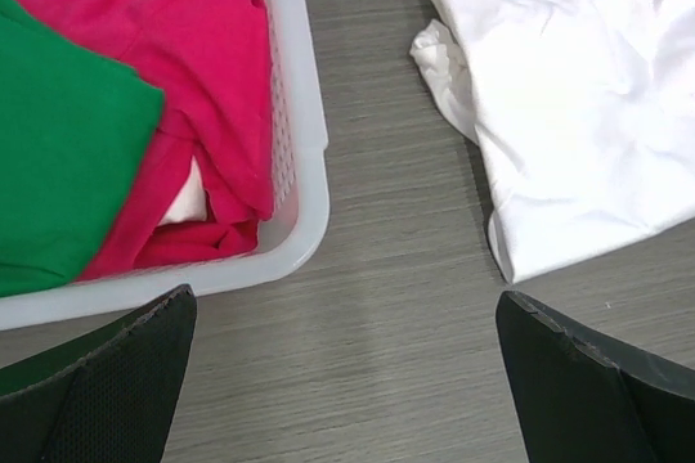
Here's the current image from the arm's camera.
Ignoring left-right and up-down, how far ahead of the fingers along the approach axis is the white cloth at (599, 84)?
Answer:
approximately 223 mm
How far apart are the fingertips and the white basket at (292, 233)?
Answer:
approximately 95 mm
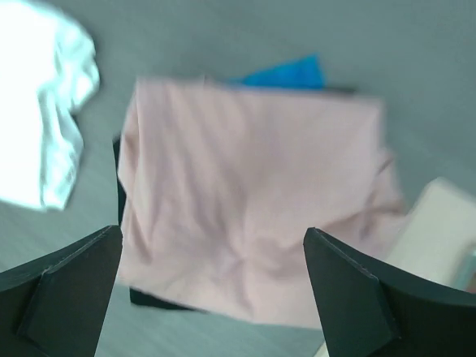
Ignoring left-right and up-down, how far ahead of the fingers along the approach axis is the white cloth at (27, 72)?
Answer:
approximately 238 mm
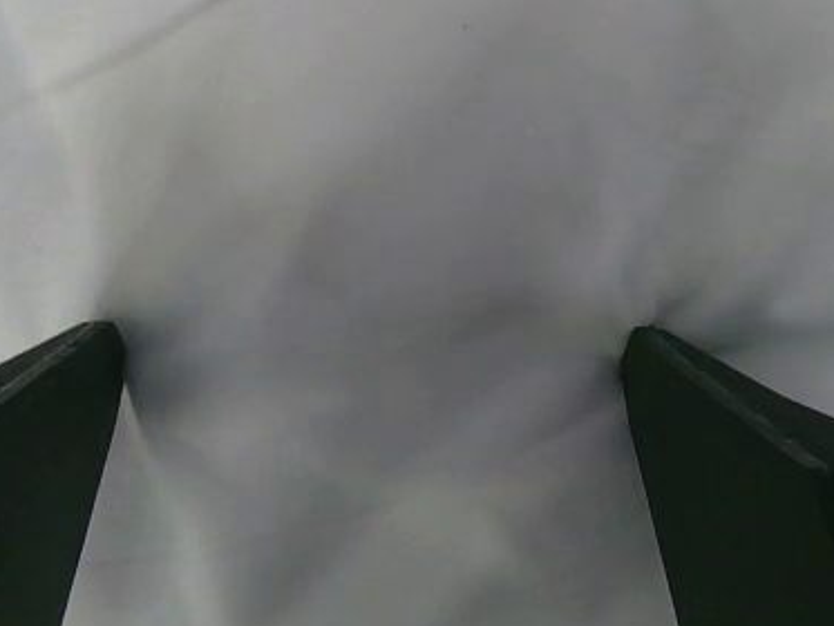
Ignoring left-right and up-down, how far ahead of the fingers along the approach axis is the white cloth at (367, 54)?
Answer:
approximately 23 mm
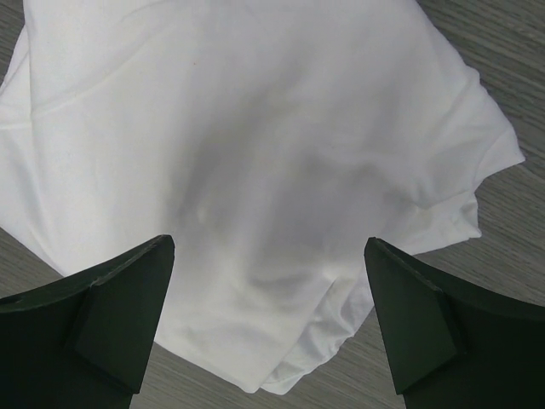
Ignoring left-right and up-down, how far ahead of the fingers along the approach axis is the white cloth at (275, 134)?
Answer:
approximately 43 mm
